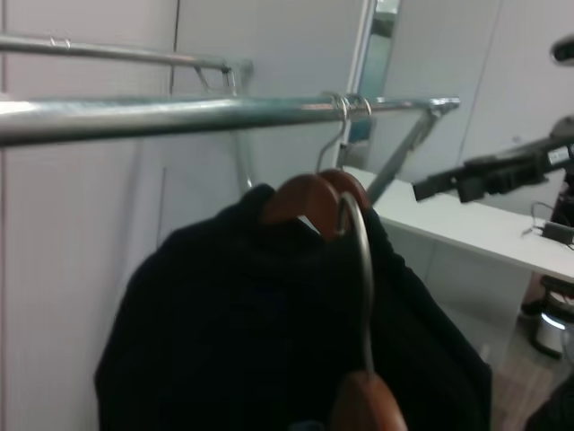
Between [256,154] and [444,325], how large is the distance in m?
0.744

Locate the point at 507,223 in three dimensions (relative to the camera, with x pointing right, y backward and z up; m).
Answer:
(0.798, -1.992, -0.003)

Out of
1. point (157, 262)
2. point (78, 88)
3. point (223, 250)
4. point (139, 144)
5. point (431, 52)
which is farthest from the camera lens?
point (431, 52)

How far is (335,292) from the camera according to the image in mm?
503

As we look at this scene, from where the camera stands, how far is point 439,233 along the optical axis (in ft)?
5.783

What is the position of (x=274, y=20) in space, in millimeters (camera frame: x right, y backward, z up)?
(-22, -1107, 405)

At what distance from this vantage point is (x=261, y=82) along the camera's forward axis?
1149mm

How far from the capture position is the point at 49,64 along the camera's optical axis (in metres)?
0.940

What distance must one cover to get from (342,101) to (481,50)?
2010 millimetres

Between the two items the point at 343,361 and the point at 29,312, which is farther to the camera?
the point at 29,312

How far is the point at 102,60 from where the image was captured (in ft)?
3.419

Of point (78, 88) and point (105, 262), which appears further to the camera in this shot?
point (105, 262)

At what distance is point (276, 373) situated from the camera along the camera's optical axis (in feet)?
1.773

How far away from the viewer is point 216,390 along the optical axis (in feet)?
1.934

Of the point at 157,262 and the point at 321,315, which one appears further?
the point at 157,262

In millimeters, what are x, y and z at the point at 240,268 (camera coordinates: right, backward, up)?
(-46, -568, -47)

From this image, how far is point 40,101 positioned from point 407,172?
2.420 meters

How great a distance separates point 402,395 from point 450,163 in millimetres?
2144

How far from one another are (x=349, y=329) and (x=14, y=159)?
701 mm

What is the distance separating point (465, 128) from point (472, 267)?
60.2 centimetres

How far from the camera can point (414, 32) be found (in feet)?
8.013

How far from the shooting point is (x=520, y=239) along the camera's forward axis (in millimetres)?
1836

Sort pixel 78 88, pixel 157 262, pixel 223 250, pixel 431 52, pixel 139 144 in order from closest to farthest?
pixel 223 250 → pixel 157 262 → pixel 78 88 → pixel 139 144 → pixel 431 52
